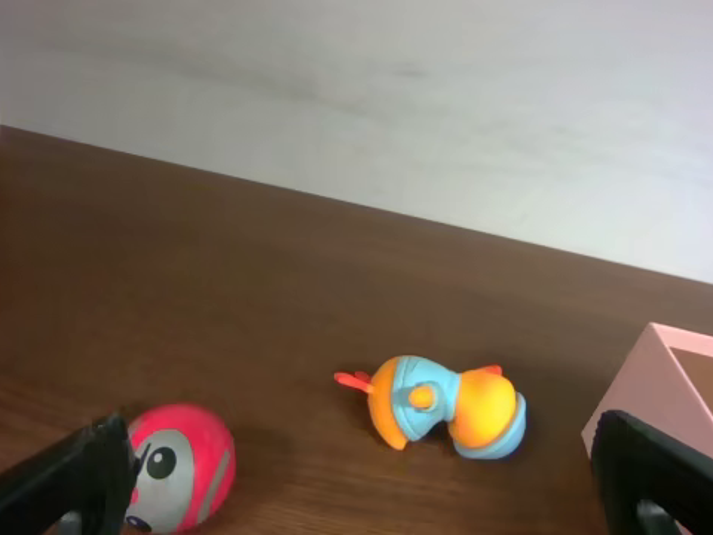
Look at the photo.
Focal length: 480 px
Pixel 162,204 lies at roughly 0.54 m from the camera.
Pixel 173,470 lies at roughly 0.21 m from the camera.
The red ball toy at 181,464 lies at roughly 0.21 m from the camera.
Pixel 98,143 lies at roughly 0.64 m from the camera.
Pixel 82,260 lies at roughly 0.42 m from the camera.
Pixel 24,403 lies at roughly 0.29 m from the camera.
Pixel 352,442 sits 0.30 m from the camera.
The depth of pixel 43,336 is 0.34 m.
